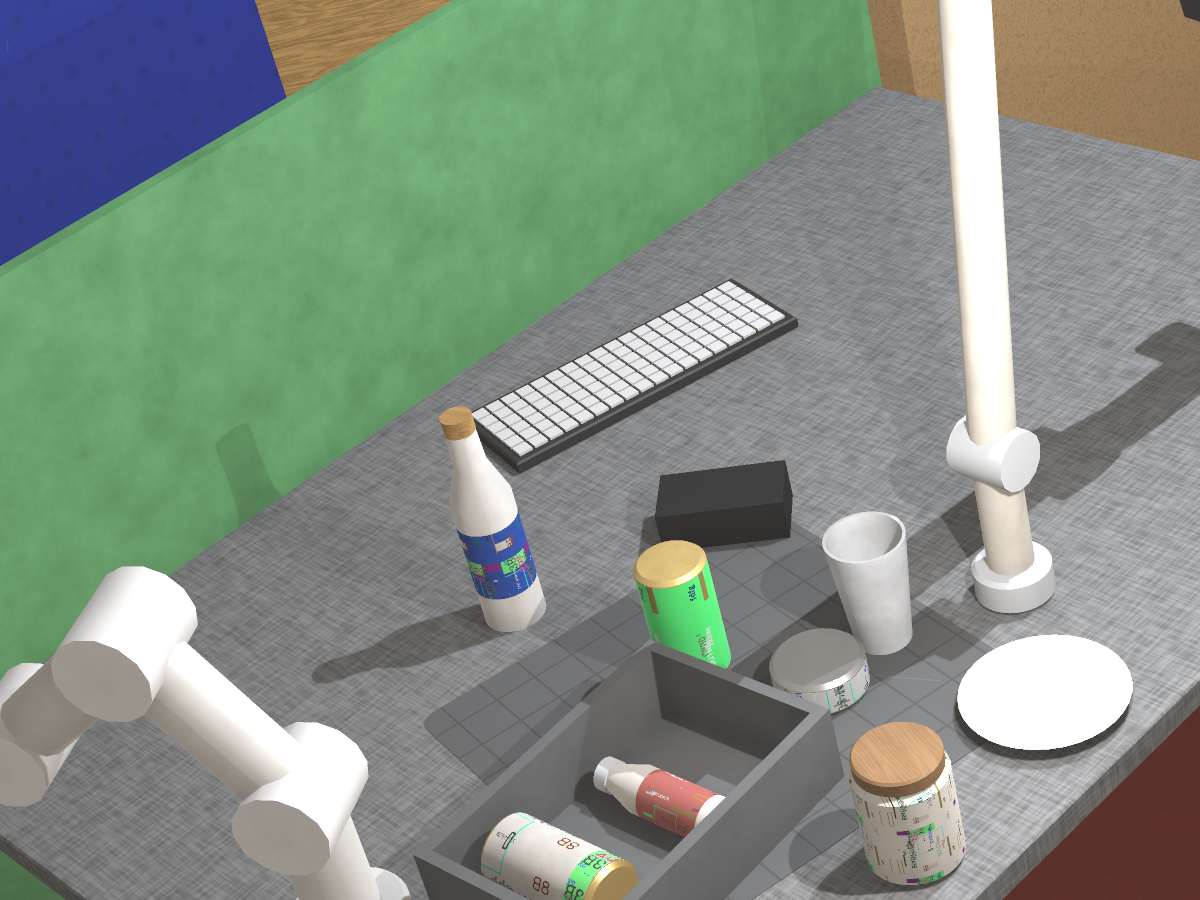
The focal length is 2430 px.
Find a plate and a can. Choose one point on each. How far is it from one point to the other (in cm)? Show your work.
Plate: pixel (1045, 692), depth ≈ 206.3 cm
Can: pixel (681, 601), depth ≈ 212.1 cm
Gap in the image plane ≈ 31.6 cm
Depth gap = 212.1 - 206.3 = 5.8 cm
Straight-line distance = √(gap in the image plane² + depth gap²) = √(31.6² + 5.8²) = 32.1 cm
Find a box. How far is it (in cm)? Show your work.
Position in the image: (725, 505)
Opposite edges: (655, 515), (792, 498)
Span in the image = √((792 - 655)² + (515 - 498)²) = 138 px
Physical span ≈ 13.2 cm
Distance from the camera = focal length · physical span / span in the image = 2430 · 13.2 / 138 = 232.4 cm
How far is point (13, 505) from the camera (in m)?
2.363
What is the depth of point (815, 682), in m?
2.093
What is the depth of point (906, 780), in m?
1.858
